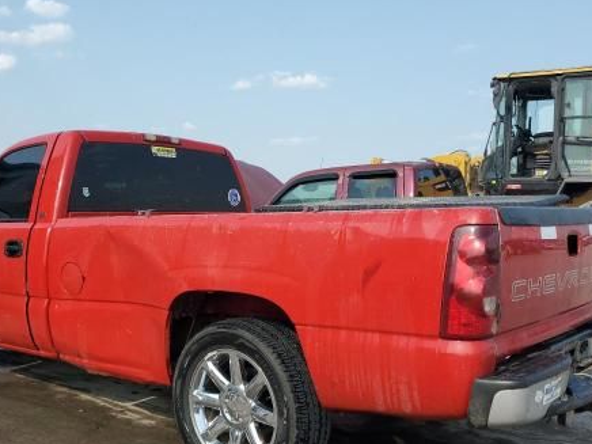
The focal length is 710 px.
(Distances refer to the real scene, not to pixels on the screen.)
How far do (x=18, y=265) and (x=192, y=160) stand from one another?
1527mm

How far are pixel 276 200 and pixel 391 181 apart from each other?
1.44 meters

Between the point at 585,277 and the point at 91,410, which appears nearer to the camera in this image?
the point at 585,277

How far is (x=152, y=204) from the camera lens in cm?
499

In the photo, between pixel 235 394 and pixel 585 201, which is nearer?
pixel 235 394

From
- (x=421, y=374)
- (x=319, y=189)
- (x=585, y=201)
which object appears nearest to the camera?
(x=421, y=374)

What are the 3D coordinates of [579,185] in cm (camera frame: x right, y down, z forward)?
(410, -52, 1061)

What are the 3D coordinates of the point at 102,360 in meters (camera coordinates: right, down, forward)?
(-1.15, 0.82, 4.10)

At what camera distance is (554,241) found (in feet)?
11.0

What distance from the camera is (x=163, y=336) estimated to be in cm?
377

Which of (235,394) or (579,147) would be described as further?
(579,147)

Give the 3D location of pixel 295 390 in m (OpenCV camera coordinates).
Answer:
(0.00, 0.77, 3.20)

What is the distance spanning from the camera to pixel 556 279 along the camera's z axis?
340cm

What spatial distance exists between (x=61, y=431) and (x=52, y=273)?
1.01m

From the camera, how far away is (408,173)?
8.65m

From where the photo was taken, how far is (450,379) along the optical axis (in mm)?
2793

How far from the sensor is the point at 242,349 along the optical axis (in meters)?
3.38

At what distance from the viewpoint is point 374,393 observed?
2990 millimetres

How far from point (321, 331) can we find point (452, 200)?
126 cm

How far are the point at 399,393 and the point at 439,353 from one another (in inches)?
10.2

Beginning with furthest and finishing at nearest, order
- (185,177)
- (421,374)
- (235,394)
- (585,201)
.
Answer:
(585,201), (185,177), (235,394), (421,374)

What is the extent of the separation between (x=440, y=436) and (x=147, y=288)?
209 centimetres

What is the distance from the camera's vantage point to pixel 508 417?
2.76 metres
